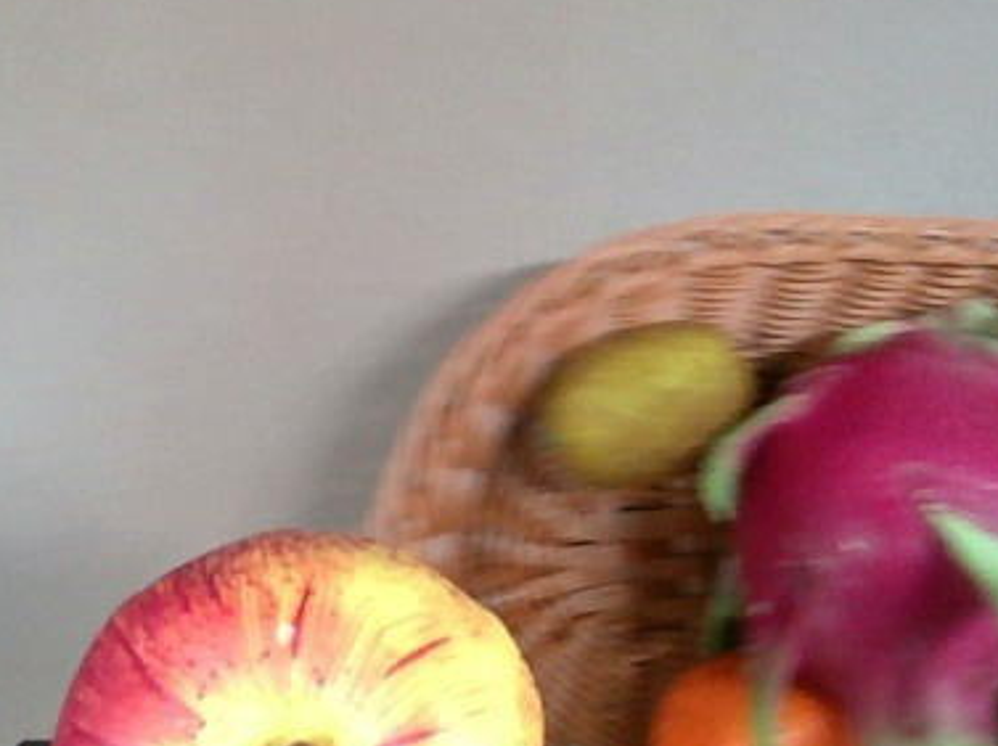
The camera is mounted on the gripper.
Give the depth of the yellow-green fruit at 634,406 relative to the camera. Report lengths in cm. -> 31.9
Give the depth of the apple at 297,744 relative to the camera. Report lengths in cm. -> 13.0
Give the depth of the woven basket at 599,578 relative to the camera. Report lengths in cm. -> 36.8
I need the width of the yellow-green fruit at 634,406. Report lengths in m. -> 0.067
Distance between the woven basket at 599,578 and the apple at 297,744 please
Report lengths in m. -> 0.256
